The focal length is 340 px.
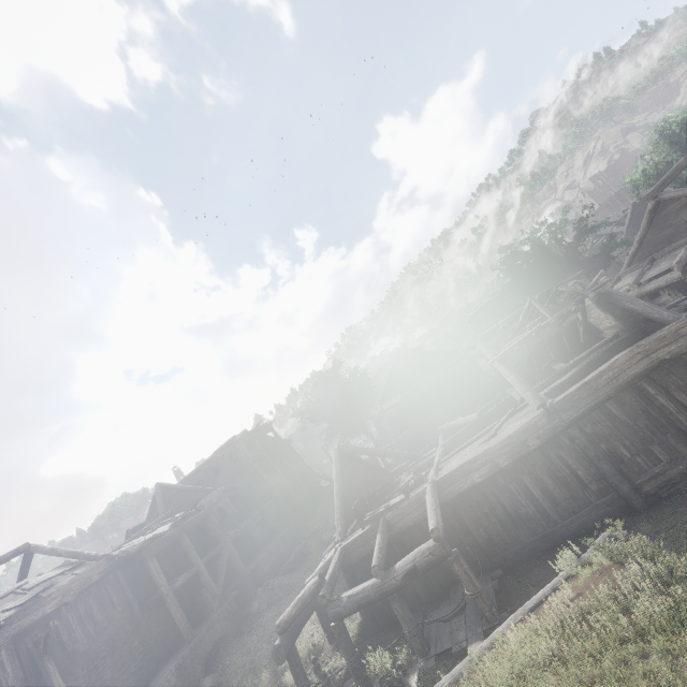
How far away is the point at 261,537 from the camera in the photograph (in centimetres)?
3186

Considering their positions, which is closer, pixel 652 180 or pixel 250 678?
pixel 250 678

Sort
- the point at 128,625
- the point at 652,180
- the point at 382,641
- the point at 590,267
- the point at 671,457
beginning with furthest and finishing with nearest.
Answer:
the point at 652,180, the point at 590,267, the point at 128,625, the point at 382,641, the point at 671,457

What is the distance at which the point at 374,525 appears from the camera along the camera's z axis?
12.8 m

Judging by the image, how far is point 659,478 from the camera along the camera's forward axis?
32.2 feet

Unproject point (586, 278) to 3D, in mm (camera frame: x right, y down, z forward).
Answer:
(9417, -2515, 13305)

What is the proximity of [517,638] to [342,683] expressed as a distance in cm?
951

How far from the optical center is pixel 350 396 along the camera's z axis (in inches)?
1588

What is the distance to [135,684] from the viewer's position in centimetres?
1567

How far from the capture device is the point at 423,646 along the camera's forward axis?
975cm

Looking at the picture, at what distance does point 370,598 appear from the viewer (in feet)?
33.9

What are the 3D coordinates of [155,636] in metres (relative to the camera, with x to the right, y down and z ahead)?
(-9.55, 14.84, 17.42)

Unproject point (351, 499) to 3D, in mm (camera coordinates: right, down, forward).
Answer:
(387, 7502, 16500)

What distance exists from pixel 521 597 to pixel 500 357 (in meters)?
7.78

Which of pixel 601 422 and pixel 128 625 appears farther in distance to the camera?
pixel 128 625

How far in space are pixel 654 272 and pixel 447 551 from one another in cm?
1746

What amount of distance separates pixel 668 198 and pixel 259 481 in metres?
33.5

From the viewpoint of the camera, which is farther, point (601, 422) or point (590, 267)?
point (590, 267)

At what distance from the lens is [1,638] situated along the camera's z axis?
13.4m

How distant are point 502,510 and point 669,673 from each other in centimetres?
885

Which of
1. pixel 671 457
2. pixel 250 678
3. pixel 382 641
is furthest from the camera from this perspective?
pixel 250 678

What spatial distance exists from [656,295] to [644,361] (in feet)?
46.8

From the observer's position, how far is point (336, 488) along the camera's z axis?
16.0m
